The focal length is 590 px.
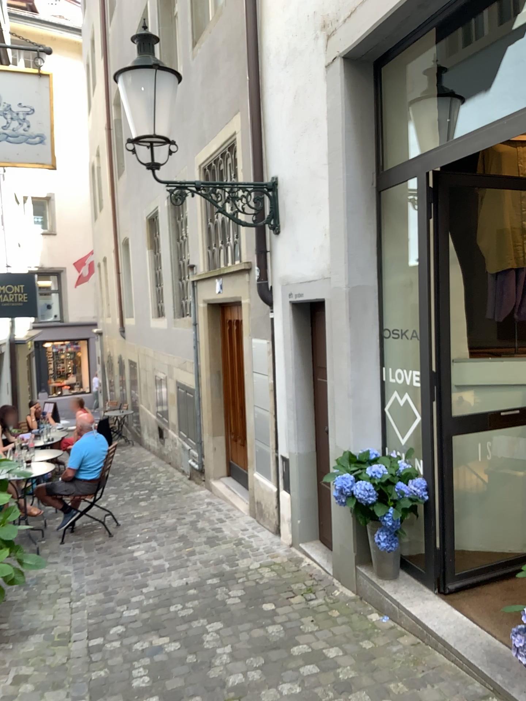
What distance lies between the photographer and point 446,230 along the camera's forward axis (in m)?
3.28

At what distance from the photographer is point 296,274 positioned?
4363 mm

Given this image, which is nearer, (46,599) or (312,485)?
(46,599)

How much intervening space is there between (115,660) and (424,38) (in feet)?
13.0

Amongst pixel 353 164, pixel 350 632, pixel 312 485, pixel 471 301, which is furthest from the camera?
pixel 312 485

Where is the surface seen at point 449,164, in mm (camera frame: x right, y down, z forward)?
(1074, -1068, 3412)

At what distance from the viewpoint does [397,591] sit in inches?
133

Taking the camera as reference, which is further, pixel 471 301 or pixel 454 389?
pixel 471 301

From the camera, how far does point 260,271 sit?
16.1 ft

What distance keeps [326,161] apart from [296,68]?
89cm

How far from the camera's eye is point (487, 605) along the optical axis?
10.5 feet

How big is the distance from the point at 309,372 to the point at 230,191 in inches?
60.4

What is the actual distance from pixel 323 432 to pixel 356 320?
123 cm

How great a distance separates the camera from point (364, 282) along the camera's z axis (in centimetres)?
369

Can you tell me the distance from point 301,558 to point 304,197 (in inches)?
106

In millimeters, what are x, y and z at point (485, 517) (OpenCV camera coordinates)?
(1480, 1134, 3945)

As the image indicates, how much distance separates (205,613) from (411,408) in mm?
1824

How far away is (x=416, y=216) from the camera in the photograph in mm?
3322

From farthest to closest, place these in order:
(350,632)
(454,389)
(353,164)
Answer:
1. (454,389)
2. (353,164)
3. (350,632)

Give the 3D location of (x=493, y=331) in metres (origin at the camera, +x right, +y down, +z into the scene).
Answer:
(1.61, -0.12, 4.14)

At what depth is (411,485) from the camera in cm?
340

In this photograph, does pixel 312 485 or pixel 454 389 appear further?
pixel 312 485

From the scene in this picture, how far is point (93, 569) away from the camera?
4.66m
